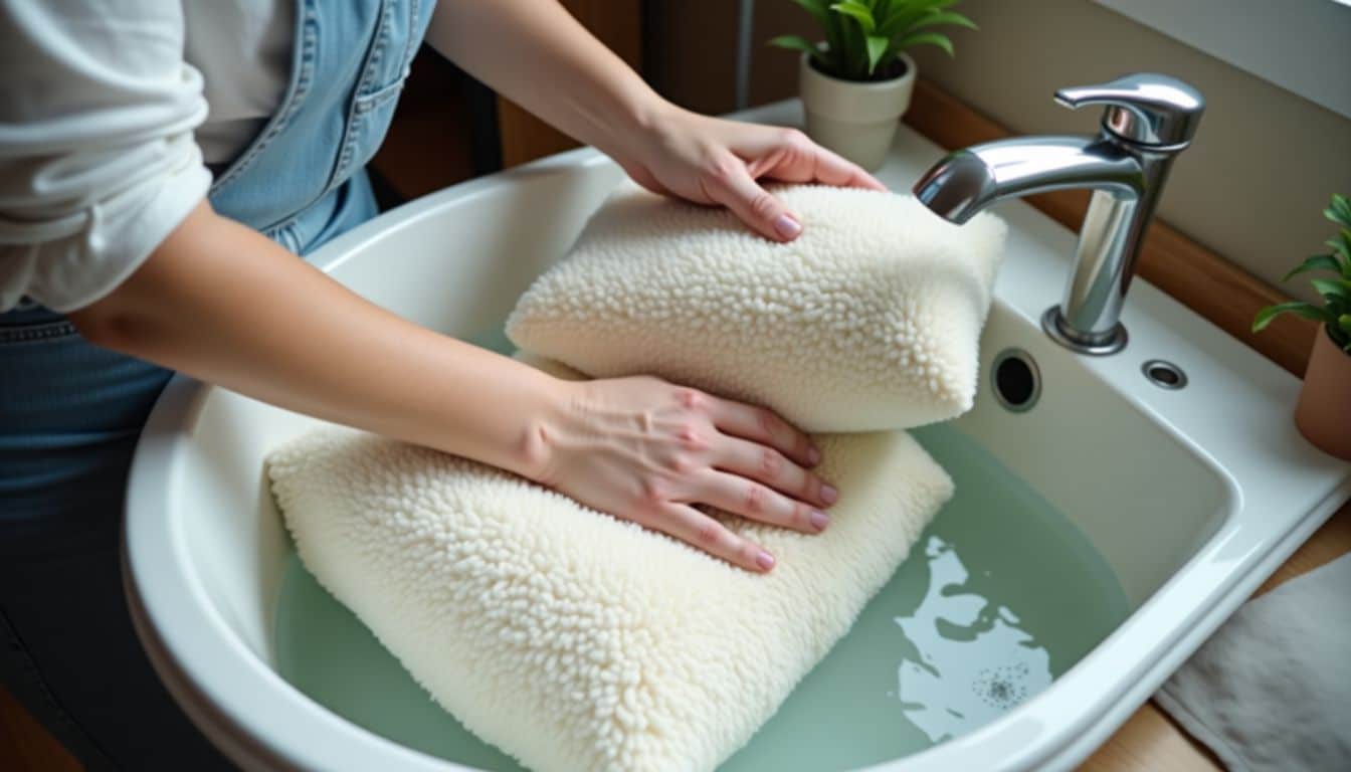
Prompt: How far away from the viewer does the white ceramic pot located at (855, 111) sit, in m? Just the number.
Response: 1.081

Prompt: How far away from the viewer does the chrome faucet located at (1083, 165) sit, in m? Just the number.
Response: 0.866

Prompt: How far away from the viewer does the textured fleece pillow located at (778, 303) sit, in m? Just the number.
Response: 0.885

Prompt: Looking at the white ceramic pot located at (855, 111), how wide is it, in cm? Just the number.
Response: 7.0

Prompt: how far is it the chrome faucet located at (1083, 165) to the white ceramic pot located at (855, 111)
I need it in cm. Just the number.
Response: 24.9

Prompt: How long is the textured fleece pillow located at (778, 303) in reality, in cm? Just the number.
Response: 27.6

